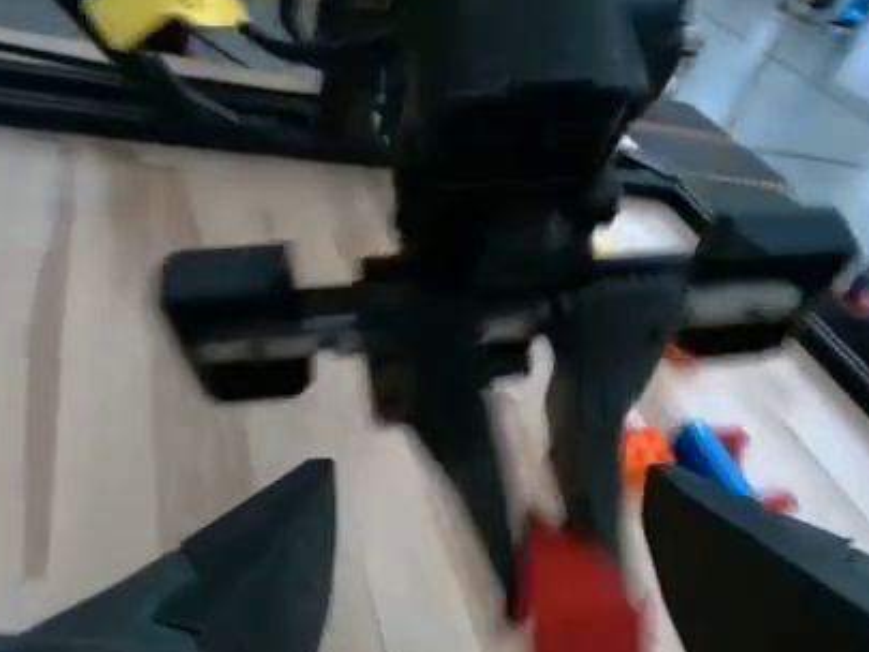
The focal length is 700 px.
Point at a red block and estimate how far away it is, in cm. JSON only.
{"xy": [584, 614], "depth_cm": 15.0}
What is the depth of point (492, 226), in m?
0.19
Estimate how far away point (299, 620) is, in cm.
8.5
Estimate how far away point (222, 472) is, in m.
0.34
